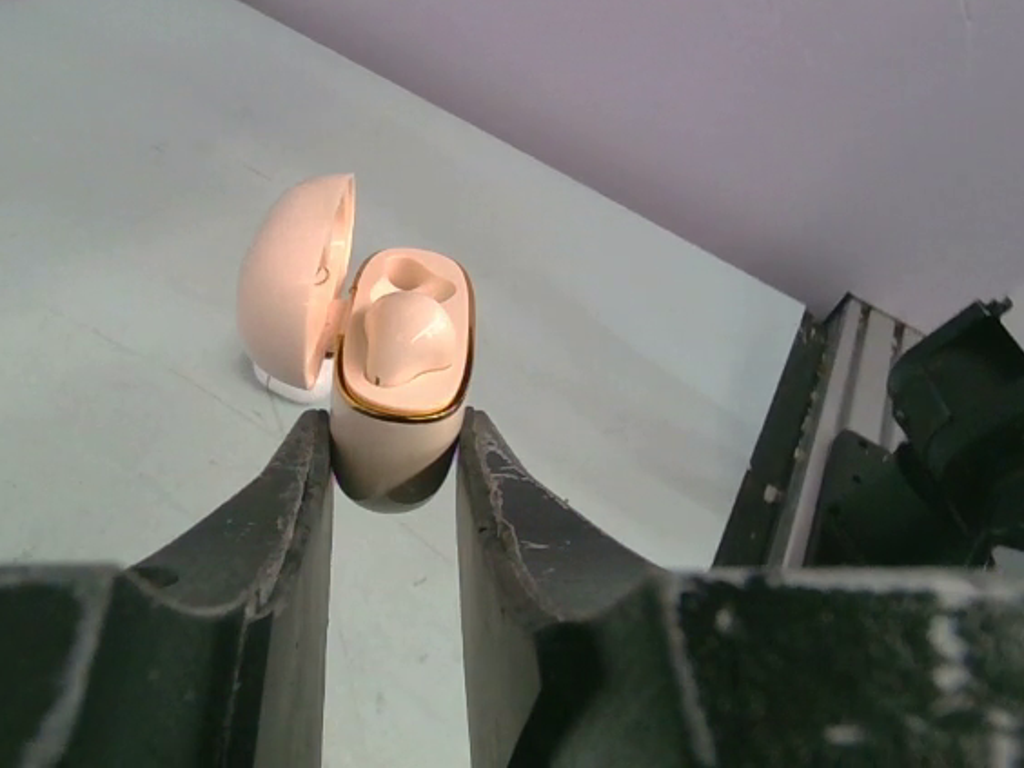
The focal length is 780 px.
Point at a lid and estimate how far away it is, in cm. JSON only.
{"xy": [300, 249], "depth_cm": 12.1}
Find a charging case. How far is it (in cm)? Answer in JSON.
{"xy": [385, 327], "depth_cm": 12.3}
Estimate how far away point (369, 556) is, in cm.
35.3
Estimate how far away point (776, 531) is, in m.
0.441
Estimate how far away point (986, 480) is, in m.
0.349
